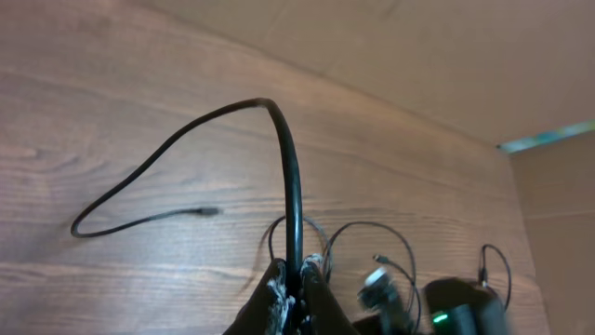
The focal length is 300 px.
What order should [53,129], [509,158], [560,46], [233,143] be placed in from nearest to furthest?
1. [53,129]
2. [233,143]
3. [560,46]
4. [509,158]

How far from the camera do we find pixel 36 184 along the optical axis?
329 millimetres

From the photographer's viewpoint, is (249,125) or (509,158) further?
(509,158)

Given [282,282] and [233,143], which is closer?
[282,282]

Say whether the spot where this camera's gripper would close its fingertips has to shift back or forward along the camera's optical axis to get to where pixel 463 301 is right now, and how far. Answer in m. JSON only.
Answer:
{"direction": "forward", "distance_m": 0.201}

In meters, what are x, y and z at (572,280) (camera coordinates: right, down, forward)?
(0.713, 0.293, 0.780)

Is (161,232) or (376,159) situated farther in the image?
(376,159)

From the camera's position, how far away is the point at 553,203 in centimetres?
85.2

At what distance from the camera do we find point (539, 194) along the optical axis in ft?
2.900

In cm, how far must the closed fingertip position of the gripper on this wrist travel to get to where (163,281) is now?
33.4

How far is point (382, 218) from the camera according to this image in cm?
59.3

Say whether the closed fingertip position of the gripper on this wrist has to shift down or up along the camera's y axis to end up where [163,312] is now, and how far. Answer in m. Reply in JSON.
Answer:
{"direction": "down", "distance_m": 0.138}

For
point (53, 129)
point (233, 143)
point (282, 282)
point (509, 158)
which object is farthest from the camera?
point (509, 158)

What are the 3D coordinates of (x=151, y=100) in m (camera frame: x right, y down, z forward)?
(-0.207, -0.095, 0.421)

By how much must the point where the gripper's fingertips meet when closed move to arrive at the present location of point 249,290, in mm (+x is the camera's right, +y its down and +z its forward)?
(-67, 136, 323)

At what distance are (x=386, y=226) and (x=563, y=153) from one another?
67.2cm

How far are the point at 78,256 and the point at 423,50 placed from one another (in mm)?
606

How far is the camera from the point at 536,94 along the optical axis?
668 millimetres

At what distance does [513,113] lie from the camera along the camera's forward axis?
74.6 centimetres

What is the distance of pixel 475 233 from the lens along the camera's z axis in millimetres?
750

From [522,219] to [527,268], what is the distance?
0.483ft

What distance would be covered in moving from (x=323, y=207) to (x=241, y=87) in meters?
0.245

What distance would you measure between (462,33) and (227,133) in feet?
1.408

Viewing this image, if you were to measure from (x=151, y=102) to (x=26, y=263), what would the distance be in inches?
9.14

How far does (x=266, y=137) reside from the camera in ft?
1.655

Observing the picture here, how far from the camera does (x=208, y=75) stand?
480 mm

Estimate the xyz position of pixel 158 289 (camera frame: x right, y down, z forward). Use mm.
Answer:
(-169, 147, 362)
